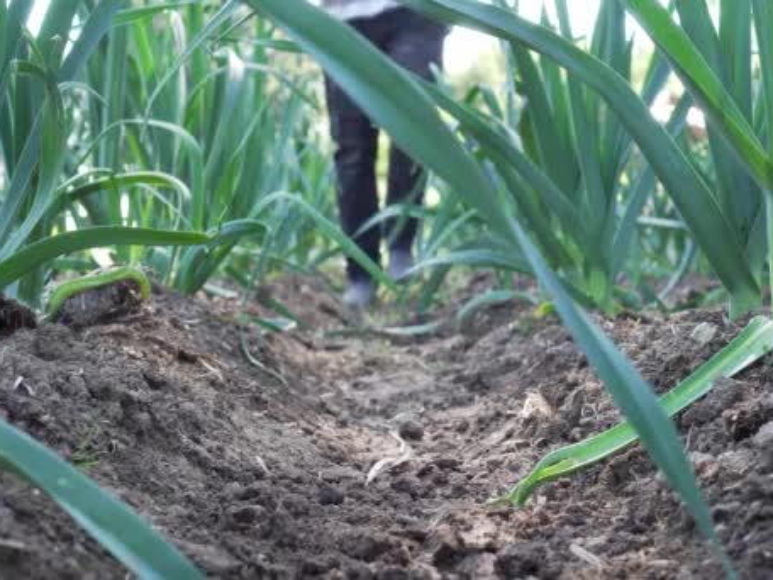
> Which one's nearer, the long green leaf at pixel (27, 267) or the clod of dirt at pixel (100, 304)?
long green leaf
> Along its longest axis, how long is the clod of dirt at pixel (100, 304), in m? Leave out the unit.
0.09
